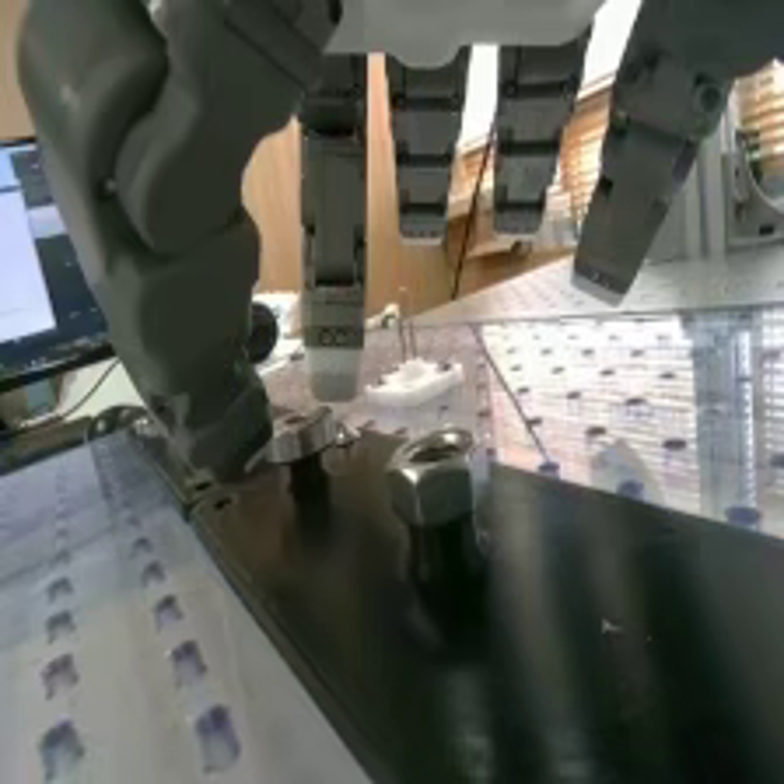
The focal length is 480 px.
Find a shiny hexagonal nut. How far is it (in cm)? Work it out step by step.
Pixel: (439, 477)
Opposite edges: (389, 494), (486, 462)
Size in pixels = √((486 - 389)² + (494 - 462)²) = 102 px
True size ≈ 2.0 cm
Depth = focal length × true size / size in pixels = 480 × 2.0 / 102 = 9.4 cm
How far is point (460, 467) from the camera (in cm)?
9.1
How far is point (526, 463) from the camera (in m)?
0.146
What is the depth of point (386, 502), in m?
0.131
